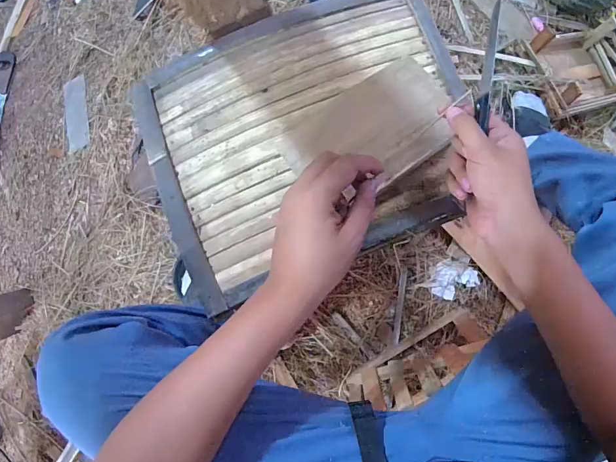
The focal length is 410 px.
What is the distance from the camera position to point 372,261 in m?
0.790

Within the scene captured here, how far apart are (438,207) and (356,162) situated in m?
0.181

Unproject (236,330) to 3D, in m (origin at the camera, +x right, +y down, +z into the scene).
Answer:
(-0.059, 0.077, 0.315)

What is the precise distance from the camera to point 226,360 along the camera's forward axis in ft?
0.998

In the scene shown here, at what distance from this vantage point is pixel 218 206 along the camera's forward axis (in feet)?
1.594

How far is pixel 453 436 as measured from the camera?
0.360 meters

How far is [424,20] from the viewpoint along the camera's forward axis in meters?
0.476

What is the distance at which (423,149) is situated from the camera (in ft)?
1.377

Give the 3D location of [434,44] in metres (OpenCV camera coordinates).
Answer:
(0.147, -0.249, 0.469)

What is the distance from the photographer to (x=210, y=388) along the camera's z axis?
295 millimetres

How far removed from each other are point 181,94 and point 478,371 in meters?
0.507

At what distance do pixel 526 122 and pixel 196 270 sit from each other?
2.287ft

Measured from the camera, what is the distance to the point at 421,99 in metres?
0.423

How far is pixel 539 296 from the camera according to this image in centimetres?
31.3

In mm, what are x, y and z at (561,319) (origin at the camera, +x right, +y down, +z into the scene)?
(224, 76, 303)
